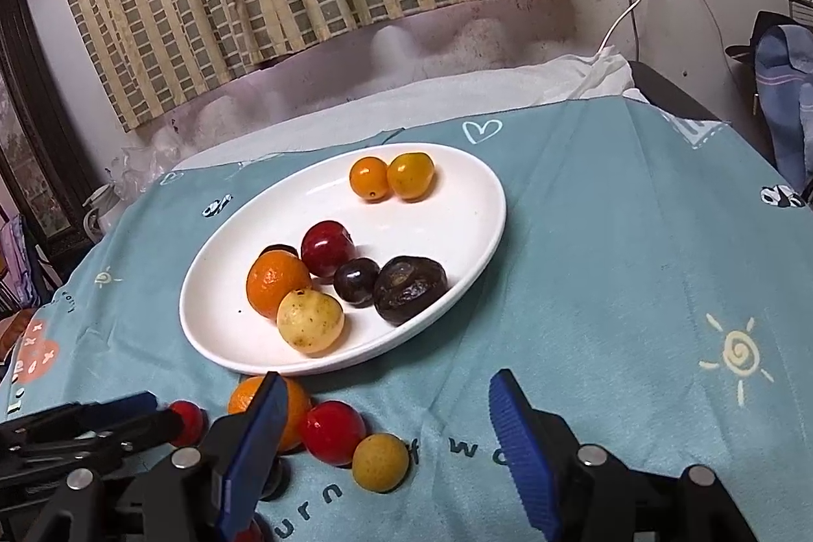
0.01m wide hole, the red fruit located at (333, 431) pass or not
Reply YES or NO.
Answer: NO
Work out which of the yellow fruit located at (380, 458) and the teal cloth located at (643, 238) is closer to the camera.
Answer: The yellow fruit
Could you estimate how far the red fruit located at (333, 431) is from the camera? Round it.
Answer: 17cm
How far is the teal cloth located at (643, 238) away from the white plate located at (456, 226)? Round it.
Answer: 14cm
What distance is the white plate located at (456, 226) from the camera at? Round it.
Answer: 29cm
